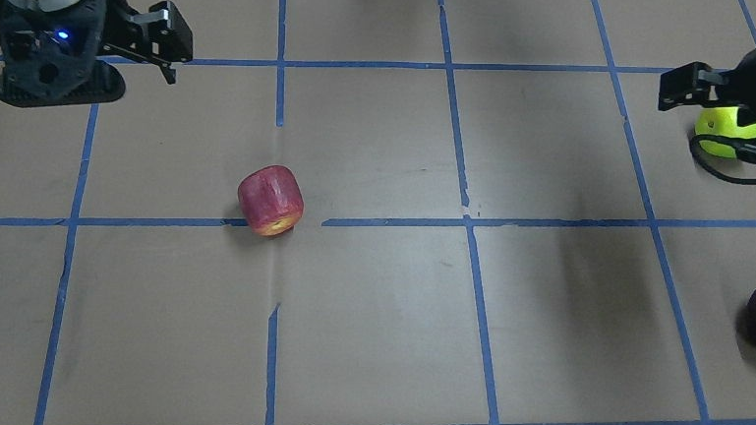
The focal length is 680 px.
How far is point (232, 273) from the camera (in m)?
0.818
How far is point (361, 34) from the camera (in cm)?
100.1
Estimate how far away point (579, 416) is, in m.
0.754
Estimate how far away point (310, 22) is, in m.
1.007
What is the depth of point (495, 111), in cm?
94.8
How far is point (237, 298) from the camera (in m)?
0.802
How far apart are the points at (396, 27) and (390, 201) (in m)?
0.277
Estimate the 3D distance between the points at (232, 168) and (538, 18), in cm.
51.3
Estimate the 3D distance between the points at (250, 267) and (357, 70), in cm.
31.9
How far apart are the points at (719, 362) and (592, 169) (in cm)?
26.5
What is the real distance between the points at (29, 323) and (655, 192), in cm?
78.9
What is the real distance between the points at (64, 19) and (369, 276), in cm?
48.8
